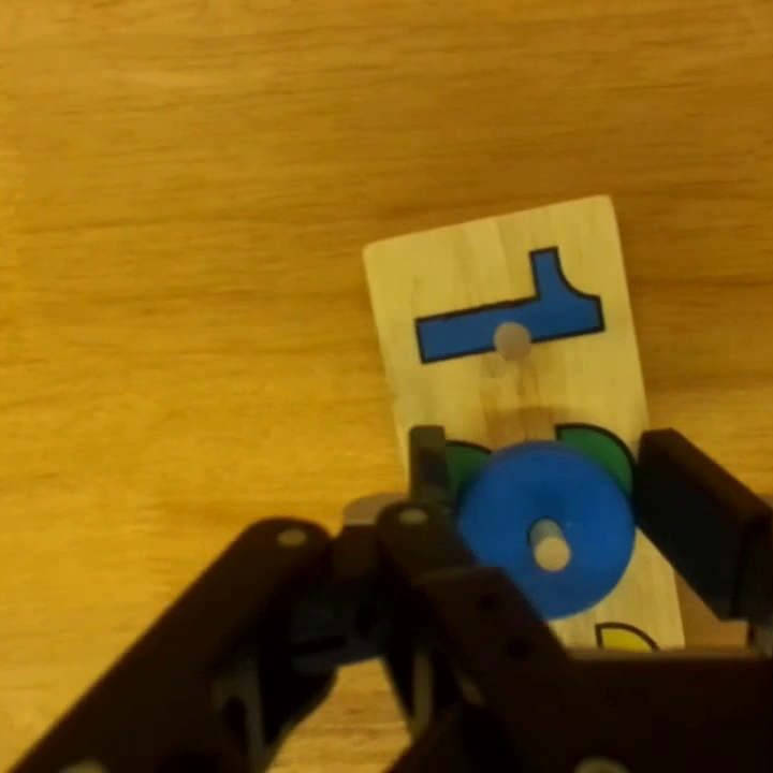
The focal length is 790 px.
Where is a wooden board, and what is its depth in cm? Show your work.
Location: (499, 400)
Edges: (384, 367), (631, 321)
Apparent span = √((631 - 384)² + (367 - 321)²) = 251 px
Physical span ≈ 5.6 cm
Depth = focal length × physical span / apparent span = 790 × 5.6 / 251 = 17.6 cm
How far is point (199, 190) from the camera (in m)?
0.185
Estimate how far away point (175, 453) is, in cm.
19.4
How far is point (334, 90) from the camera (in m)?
0.180
